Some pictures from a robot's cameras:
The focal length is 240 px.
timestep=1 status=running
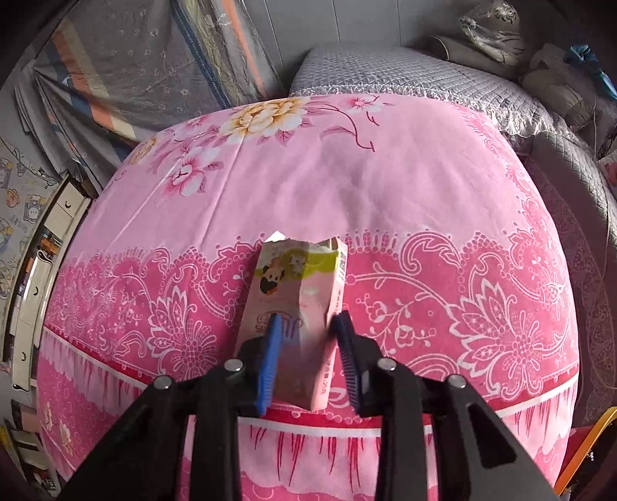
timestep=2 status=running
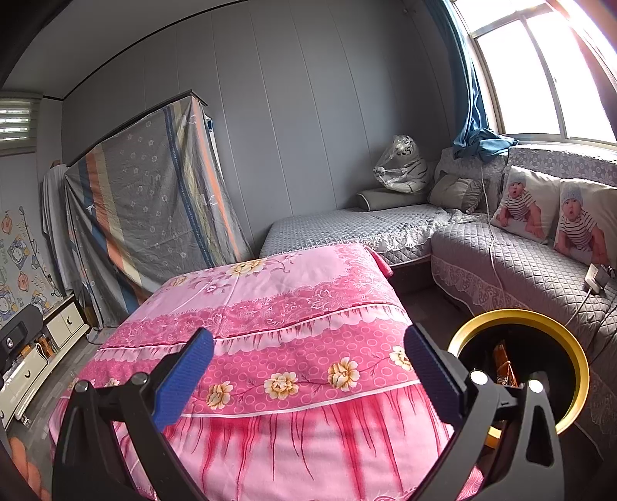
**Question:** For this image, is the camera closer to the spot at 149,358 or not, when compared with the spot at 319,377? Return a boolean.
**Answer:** false

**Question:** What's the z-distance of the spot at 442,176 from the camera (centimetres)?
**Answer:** about 168.0 centimeters

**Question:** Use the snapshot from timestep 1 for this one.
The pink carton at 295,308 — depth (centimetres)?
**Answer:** about 12.2 centimeters

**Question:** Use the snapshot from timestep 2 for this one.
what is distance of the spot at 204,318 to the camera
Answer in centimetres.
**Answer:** about 48.7 centimeters

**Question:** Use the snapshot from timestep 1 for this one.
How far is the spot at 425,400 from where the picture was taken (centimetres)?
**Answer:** about 6.4 centimeters

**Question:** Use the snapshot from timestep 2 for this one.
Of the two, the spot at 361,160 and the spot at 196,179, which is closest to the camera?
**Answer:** the spot at 196,179

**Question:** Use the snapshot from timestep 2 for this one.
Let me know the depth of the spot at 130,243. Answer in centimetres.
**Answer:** about 146.6 centimeters

